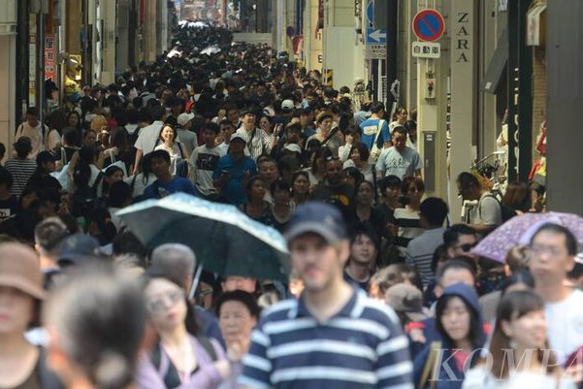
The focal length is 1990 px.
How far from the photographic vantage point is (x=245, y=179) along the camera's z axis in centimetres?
1820

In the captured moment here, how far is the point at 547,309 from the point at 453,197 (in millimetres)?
19379

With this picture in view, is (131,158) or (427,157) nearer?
(131,158)

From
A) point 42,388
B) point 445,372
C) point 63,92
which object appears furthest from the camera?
point 63,92

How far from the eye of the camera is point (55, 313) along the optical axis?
13.9ft

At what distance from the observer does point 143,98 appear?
36.4 meters

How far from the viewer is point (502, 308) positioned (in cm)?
733

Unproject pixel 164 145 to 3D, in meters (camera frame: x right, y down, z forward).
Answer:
(-1.30, -0.51, 20.36)

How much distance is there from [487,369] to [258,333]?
120cm

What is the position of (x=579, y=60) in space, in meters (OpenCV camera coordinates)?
(2.36, -1.10, 16.29)

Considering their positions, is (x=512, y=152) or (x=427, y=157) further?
(x=427, y=157)

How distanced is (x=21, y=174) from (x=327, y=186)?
3582 millimetres

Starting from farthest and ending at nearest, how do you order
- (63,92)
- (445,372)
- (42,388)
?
(63,92)
(445,372)
(42,388)

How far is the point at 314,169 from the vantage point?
767 inches

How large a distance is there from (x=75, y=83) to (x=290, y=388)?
41.4 m

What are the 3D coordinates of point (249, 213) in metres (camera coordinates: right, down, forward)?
(-0.33, 0.15, 15.65)

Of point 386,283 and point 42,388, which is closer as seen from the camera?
point 42,388

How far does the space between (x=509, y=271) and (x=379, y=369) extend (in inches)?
156

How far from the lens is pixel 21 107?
112 ft

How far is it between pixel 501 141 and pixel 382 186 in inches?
299

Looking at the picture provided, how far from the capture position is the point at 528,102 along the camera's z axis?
834 inches

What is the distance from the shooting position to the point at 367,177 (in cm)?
2062

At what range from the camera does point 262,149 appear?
24.5m
